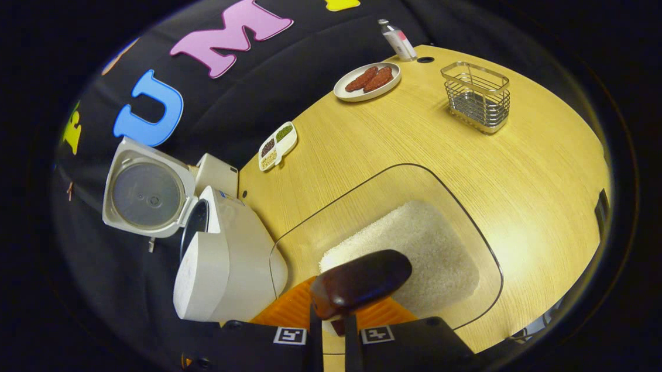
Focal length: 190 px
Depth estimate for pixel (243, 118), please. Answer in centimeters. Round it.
60 cm
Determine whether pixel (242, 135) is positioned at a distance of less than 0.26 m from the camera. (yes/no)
no
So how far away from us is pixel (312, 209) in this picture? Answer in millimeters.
347 mm
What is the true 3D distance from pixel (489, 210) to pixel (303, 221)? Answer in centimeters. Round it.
31 cm
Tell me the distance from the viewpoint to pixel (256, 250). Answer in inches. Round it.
10 in
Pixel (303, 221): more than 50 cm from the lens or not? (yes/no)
no
